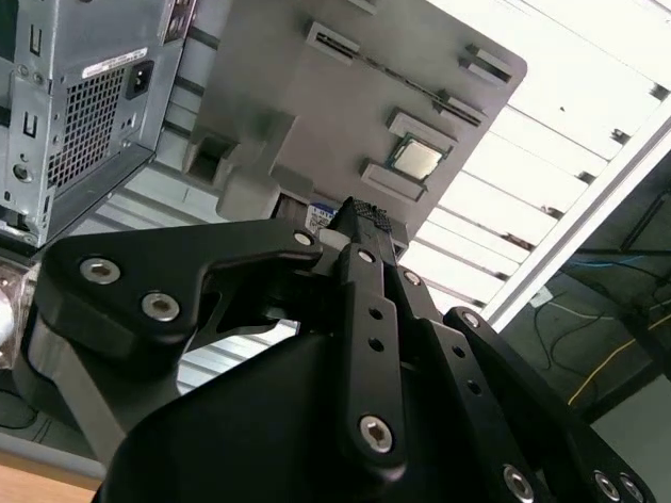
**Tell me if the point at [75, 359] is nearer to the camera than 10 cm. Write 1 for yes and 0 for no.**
1

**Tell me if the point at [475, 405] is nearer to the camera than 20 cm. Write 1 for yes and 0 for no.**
1

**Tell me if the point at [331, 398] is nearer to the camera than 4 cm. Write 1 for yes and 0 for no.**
0

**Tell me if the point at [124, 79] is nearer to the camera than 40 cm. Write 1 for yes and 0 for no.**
1

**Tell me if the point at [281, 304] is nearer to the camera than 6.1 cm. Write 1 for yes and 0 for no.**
0

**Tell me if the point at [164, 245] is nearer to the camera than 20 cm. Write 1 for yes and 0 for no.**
1

